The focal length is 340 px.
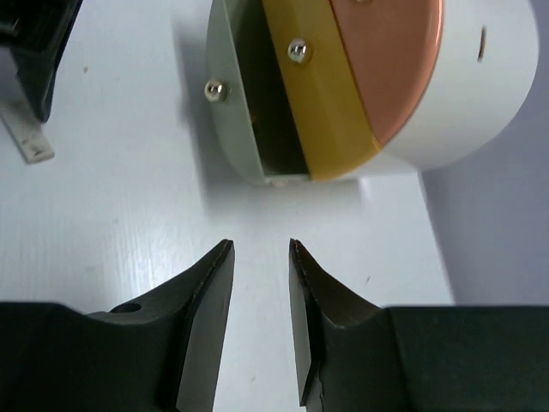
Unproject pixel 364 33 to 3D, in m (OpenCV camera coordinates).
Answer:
(0.068, -0.133, 0.250)

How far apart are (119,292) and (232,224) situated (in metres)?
0.13

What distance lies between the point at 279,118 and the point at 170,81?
0.15m

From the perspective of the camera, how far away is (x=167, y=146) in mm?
357

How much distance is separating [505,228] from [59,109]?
58.7 cm

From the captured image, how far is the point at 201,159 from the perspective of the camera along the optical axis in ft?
1.22

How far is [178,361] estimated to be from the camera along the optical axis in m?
0.07

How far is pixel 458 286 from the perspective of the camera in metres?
0.55

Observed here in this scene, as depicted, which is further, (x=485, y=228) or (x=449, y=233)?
(x=449, y=233)

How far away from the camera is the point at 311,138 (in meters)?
0.30

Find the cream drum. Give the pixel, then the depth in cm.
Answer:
(489, 95), 28.0 cm

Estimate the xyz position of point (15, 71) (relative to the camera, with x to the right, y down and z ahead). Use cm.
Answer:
(-23.6, -12.7, 30.2)

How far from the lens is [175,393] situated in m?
0.07

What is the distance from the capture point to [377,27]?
0.791 feet

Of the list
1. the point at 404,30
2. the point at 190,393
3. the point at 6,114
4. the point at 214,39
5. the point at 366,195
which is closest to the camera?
the point at 190,393

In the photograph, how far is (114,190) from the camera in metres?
0.32

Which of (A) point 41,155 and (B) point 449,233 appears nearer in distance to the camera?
(A) point 41,155

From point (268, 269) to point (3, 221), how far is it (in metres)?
0.25
